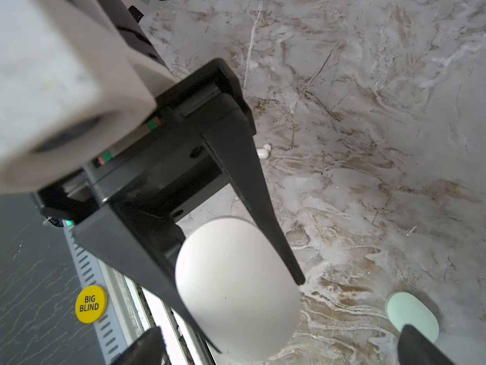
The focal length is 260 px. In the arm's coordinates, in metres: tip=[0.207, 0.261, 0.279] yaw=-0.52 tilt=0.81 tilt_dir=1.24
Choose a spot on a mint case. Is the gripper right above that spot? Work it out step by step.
Mint case: at (412, 315)
Spot straight below the gripper: (284, 333)
Gap right in the image ≈ 0.110 m
Gap up in the image ≈ -0.014 m (as if seen from straight overhead; perspective puts the point's pixel above the landing spot)
Image right, in the arm's axes = (cos(yaw), sin(yaw)) = (cos(-0.52), sin(-0.52)) = (0.868, -0.497)
Image up, in the arm's axes = (-sin(yaw), cos(yaw)) = (0.497, 0.868)
Move = gap right × image right + gap up × image up = 0.110 × (0.868, -0.497) + (-0.014) × (0.497, 0.868) = (0.089, -0.067) m
Goal = tip + move = (0.207, 0.261) + (0.089, -0.067) = (0.296, 0.194) m
Distance to move = √(0.089² + (-0.067)²) = 0.111 m
Lined up (within 0.02 m)? 0.111 ≥ 0.02, so no
